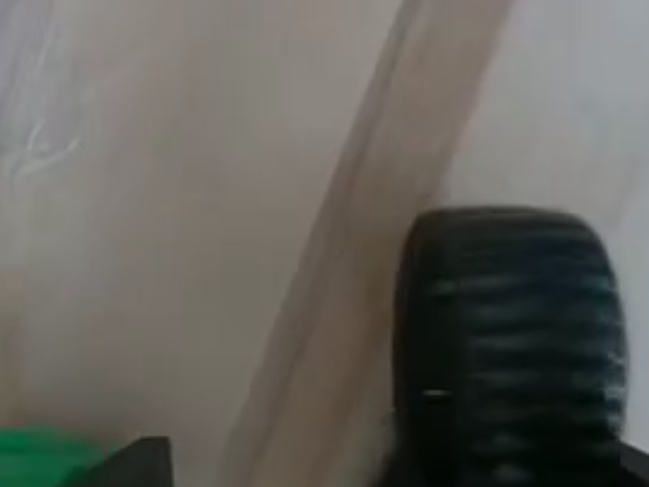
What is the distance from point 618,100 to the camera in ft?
0.409

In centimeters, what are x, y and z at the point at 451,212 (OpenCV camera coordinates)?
(1.8, -0.4, 11.1)

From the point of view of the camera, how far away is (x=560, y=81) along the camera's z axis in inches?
4.83

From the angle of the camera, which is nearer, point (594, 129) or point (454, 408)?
point (454, 408)

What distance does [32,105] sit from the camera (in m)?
0.109

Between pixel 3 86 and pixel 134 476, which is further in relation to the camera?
pixel 3 86

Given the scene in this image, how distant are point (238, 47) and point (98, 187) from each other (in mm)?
28

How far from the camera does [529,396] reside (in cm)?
9.2

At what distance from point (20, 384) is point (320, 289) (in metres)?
0.046

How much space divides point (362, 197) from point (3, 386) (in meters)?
0.060

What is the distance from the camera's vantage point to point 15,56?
0.354 ft

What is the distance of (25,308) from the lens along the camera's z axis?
0.365 ft

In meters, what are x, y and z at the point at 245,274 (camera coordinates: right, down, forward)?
(-0.012, 0.005, 0.117)

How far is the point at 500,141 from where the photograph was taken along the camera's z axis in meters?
0.122

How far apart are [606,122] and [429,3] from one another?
0.033 meters

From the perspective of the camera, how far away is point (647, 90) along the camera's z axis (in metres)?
0.125

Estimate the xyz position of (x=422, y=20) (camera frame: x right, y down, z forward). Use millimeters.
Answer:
(14, -32, 118)

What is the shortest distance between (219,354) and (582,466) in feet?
0.176

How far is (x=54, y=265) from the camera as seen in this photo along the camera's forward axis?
4.39 inches
